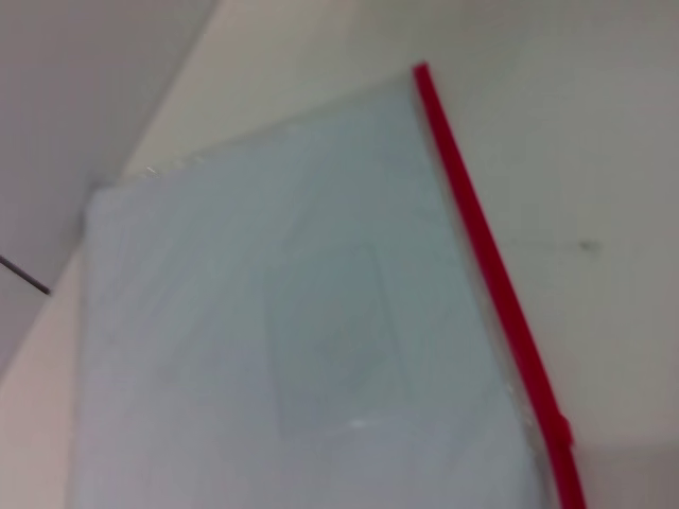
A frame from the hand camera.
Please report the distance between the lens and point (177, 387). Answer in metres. about 0.326 m
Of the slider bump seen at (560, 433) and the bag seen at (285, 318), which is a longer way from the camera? the bag
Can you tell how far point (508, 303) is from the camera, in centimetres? about 29.0 cm
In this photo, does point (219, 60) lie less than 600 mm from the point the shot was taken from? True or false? true
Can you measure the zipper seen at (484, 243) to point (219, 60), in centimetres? about 24.8 cm
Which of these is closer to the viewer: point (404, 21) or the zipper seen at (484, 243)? the zipper seen at (484, 243)
